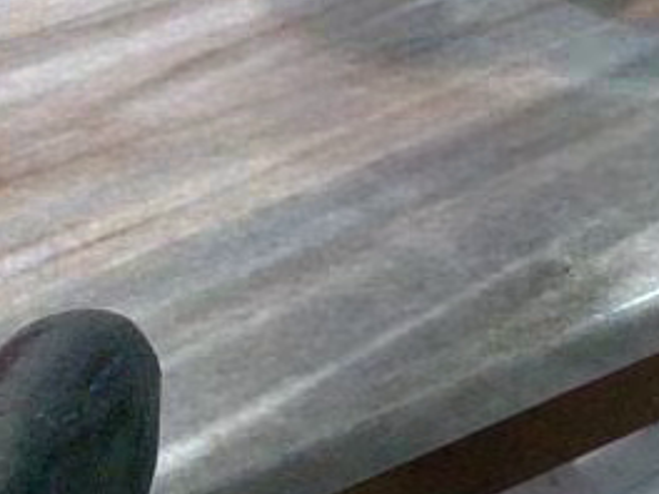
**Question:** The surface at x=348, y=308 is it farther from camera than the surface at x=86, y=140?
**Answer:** no

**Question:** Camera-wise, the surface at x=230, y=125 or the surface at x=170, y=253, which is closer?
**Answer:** the surface at x=170, y=253

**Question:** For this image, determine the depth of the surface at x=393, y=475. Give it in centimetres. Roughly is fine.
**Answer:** 19 cm

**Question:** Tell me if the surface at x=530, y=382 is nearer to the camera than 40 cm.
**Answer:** yes

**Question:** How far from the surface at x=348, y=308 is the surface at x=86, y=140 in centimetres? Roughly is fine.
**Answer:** 10 cm

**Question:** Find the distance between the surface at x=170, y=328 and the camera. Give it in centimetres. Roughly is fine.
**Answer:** 20 cm

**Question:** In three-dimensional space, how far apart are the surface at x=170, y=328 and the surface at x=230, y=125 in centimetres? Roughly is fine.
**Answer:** 8 cm

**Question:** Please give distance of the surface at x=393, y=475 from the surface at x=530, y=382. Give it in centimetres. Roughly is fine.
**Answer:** 3 cm

